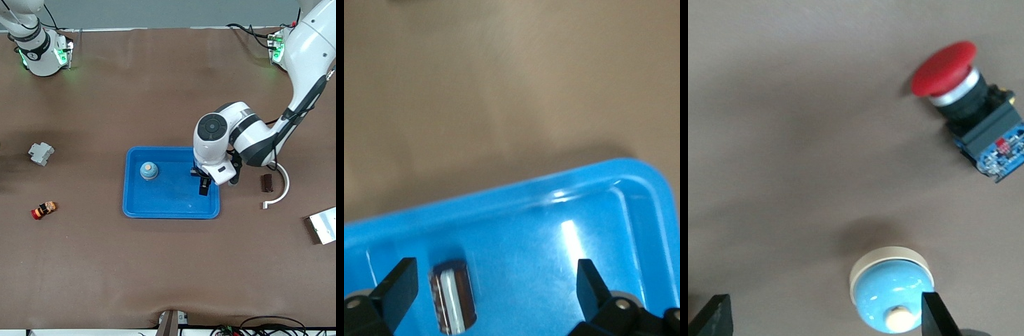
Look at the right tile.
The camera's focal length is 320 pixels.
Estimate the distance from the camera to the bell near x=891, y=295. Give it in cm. 21.9 cm.
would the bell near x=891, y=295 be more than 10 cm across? Nope.
